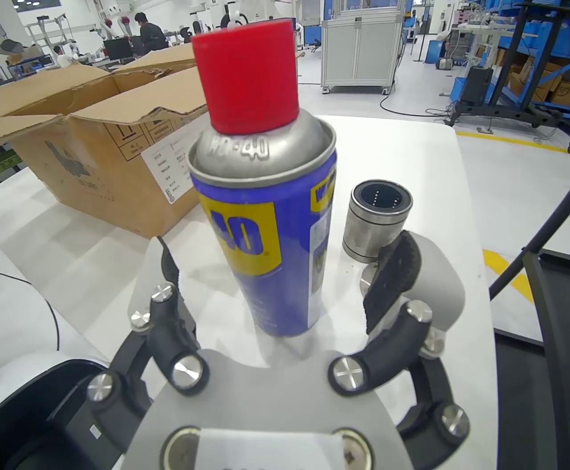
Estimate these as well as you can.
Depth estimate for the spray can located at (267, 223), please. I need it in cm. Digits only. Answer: 8.3
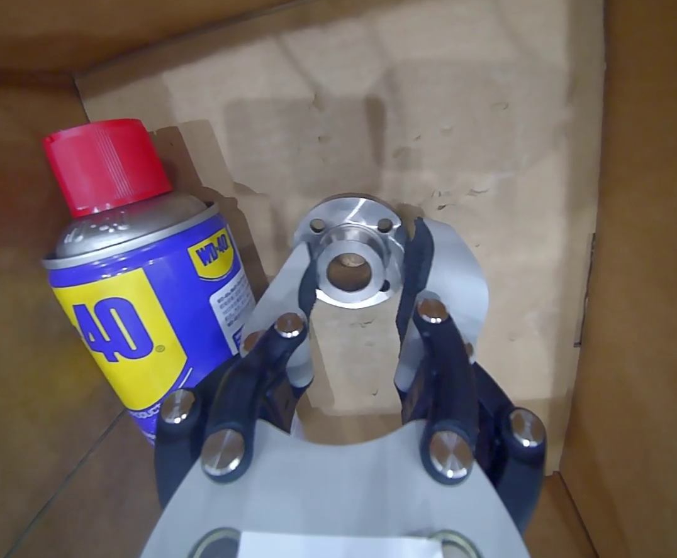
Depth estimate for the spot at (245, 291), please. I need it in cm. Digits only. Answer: 12.8
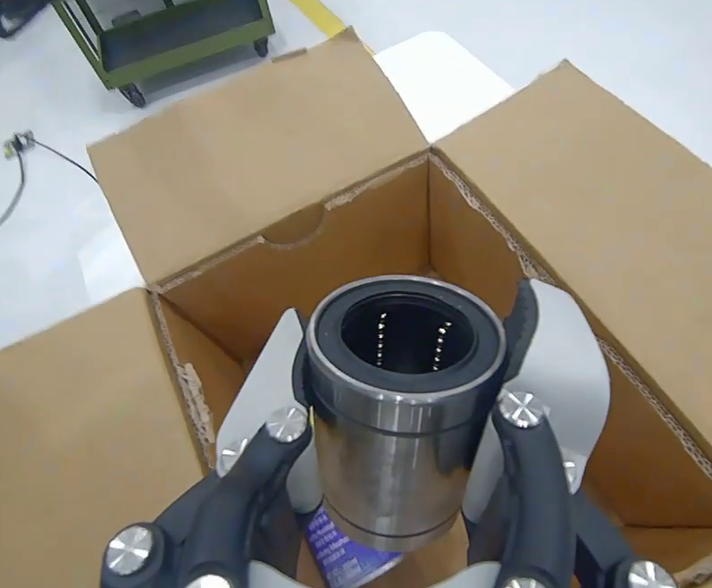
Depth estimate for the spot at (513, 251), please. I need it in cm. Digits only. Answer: 27.1
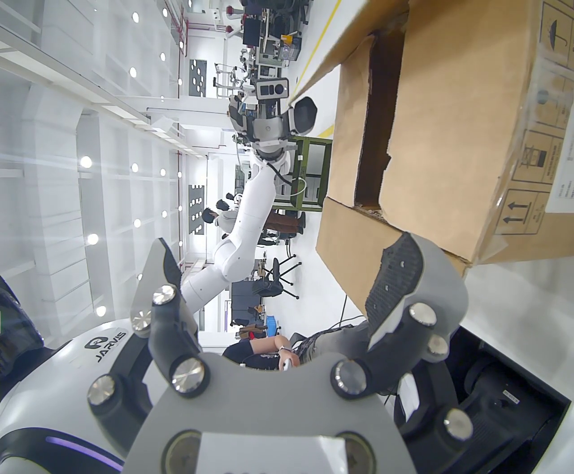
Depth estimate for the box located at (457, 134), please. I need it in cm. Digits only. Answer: 14.8
